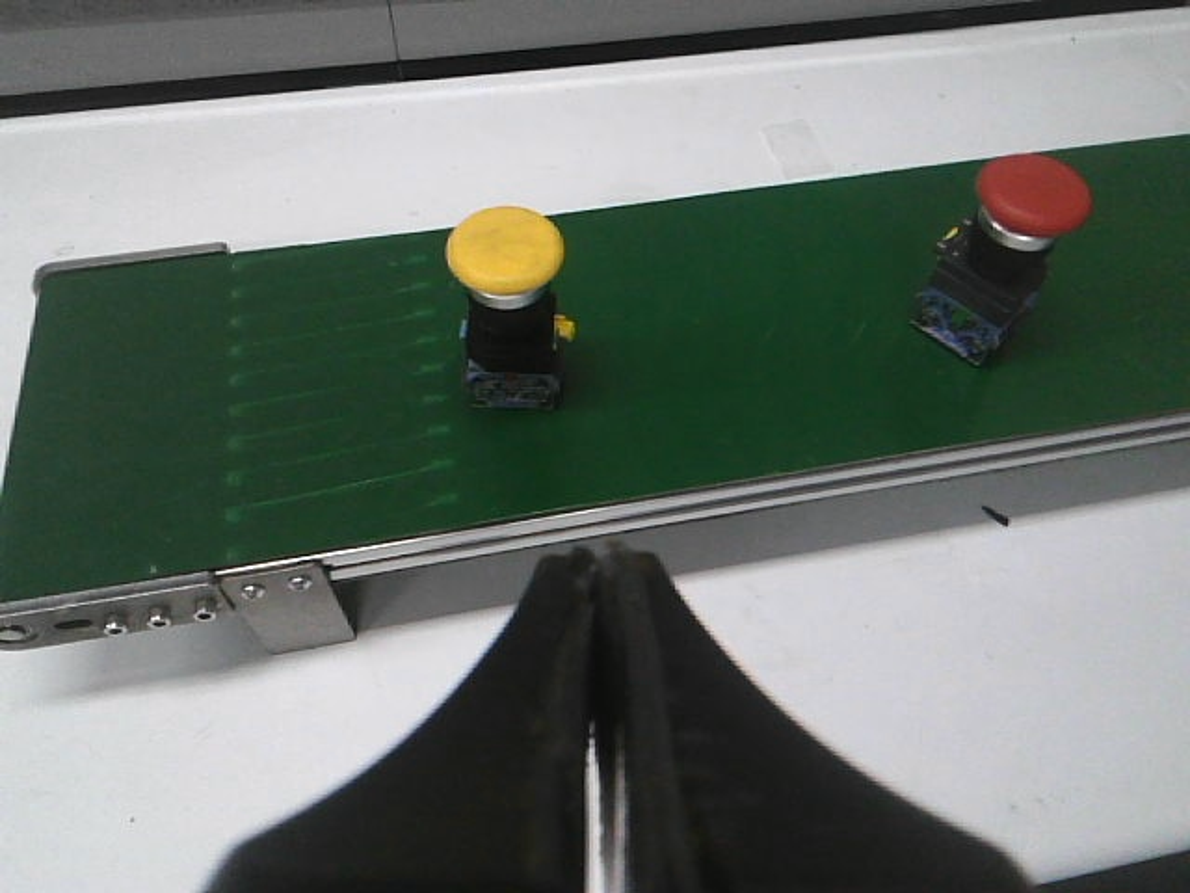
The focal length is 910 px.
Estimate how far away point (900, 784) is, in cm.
34.1
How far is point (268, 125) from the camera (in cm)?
54.0
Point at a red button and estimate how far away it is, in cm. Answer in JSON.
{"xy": [1031, 194], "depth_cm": 31.3}
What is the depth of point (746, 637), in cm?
37.3
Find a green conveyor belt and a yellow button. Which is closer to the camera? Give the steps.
Green conveyor belt: at (250, 408), depth ≈ 34.6 cm
Yellow button: at (506, 250), depth ≈ 29.1 cm
Comparison: 29.1 < 34.6
Answer: yellow button
